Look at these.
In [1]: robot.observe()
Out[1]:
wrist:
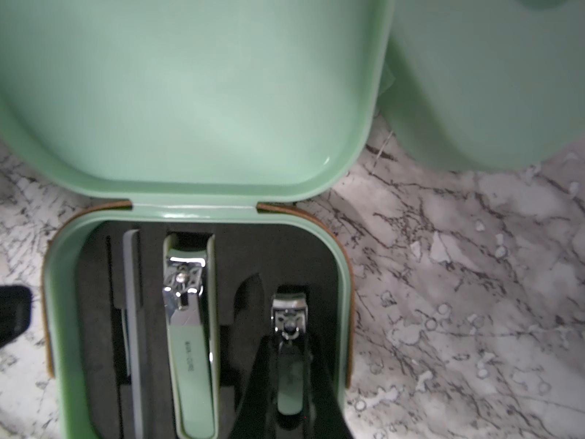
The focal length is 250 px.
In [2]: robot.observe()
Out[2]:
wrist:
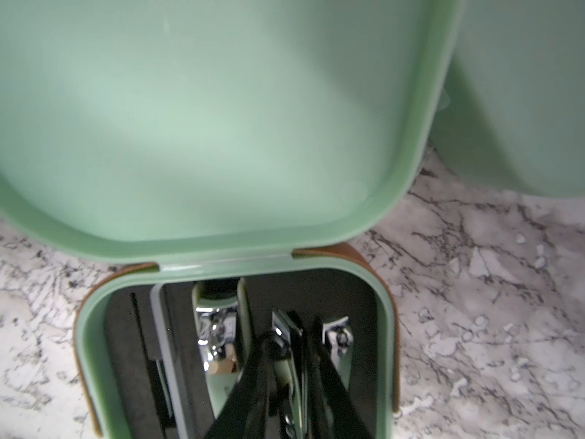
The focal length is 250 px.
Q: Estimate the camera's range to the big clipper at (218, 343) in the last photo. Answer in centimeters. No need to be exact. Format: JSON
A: {"estimate_cm": 9}
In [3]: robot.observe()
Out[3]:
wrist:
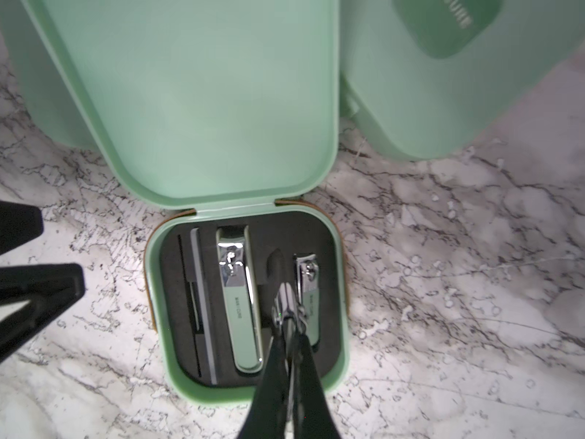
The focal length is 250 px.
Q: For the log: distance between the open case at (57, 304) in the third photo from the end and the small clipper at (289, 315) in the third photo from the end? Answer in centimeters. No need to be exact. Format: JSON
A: {"estimate_cm": 8}
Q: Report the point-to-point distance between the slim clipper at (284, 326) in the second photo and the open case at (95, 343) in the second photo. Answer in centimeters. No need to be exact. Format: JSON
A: {"estimate_cm": 6}
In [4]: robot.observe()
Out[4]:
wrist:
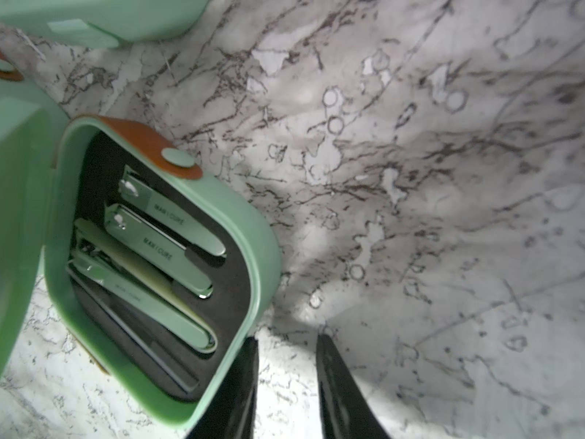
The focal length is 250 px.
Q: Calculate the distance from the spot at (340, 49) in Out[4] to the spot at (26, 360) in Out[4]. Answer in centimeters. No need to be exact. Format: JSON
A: {"estimate_cm": 31}
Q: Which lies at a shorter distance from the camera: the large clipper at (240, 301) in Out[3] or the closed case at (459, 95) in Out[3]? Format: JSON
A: {"estimate": "closed case"}
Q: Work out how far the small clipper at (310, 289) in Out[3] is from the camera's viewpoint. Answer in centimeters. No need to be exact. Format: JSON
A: {"estimate_cm": 14}
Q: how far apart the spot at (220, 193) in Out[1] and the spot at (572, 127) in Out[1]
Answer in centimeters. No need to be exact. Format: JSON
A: {"estimate_cm": 11}
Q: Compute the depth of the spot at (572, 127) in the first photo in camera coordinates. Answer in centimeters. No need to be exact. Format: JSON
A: {"estimate_cm": 7}
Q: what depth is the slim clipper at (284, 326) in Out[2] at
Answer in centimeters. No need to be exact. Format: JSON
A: {"estimate_cm": 9}
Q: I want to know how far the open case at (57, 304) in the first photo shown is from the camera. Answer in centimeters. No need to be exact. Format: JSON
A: {"estimate_cm": 9}
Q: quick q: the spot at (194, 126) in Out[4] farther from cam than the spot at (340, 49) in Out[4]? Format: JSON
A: {"estimate": true}
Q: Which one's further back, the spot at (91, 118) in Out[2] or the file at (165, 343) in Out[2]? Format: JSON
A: {"estimate": "file at (165, 343) in Out[2]"}
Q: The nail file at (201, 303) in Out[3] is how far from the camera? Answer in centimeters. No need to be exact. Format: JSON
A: {"estimate_cm": 14}
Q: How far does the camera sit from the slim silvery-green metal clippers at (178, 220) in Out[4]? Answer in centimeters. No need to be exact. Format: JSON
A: {"estimate_cm": 9}
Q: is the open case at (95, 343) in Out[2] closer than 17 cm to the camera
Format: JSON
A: {"estimate": true}
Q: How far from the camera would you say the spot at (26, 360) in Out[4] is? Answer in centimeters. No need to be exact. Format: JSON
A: {"estimate_cm": 20}
